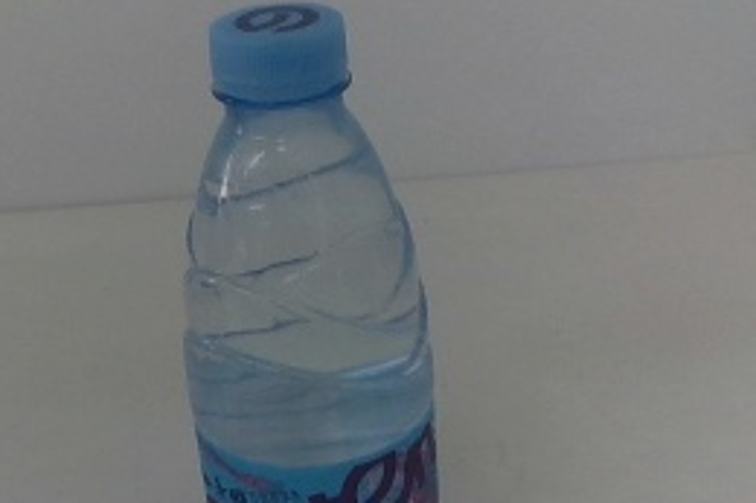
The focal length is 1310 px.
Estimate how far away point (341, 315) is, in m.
0.318
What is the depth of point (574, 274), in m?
0.542
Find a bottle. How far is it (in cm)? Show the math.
Position in the image: (306, 347)
Opposite edges: (188, 331), (425, 307)
Apparent span = sqrt((425 - 188)^2 + (331 - 307)^2) = 238 px
Actual span: about 6.1 cm
Distance = focal length * actual span / apparent span = 1310 * 6.1 / 238 = 33.6 cm
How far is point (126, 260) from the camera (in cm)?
58.6
